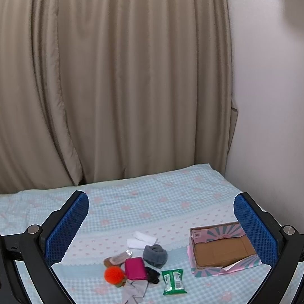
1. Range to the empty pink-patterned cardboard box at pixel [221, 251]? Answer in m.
about 0.582 m
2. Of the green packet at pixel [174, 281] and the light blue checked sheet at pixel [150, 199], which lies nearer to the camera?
the green packet
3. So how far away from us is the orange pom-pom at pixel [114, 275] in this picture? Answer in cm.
about 49.3 cm
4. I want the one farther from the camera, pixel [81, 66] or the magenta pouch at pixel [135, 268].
pixel [81, 66]
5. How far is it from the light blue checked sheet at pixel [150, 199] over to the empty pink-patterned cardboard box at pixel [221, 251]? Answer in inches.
about 19.7 in
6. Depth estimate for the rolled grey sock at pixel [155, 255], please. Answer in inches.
about 22.6 in
